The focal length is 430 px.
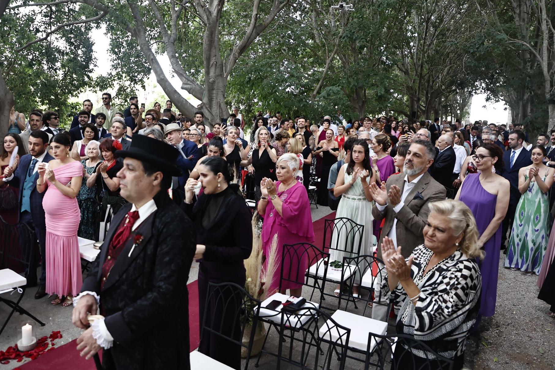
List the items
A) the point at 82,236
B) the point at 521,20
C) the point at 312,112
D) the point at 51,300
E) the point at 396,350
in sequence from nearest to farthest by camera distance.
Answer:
the point at 396,350 < the point at 51,300 < the point at 82,236 < the point at 312,112 < the point at 521,20

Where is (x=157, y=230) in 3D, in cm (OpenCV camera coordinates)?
(-65, 25, 232)

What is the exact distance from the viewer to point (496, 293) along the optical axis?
18.8 ft

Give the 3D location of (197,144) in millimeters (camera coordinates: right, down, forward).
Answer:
(-1568, -790, 8365)

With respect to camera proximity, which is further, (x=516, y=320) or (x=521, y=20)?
(x=521, y=20)

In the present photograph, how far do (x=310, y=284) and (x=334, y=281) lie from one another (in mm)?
1156

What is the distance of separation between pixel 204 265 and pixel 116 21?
37.7ft

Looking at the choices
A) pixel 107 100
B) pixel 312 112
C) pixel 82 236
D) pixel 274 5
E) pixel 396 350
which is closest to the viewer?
pixel 396 350

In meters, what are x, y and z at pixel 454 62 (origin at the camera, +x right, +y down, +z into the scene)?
(9.75, -6.76, 23.90)

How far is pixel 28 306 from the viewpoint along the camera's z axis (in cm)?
519

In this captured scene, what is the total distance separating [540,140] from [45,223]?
378 inches

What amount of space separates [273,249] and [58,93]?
10647 millimetres

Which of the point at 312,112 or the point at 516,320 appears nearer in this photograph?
the point at 516,320

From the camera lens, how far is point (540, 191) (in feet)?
22.7

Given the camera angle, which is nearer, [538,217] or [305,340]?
[305,340]

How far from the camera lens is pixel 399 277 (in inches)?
107

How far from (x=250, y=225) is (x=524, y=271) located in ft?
19.2

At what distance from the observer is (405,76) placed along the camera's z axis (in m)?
27.3

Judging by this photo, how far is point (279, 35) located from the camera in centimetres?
1786

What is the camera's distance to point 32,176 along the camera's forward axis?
5.45m

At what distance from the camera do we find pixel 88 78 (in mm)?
13363

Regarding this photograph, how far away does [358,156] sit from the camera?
5.69 meters

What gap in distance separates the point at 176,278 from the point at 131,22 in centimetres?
1317
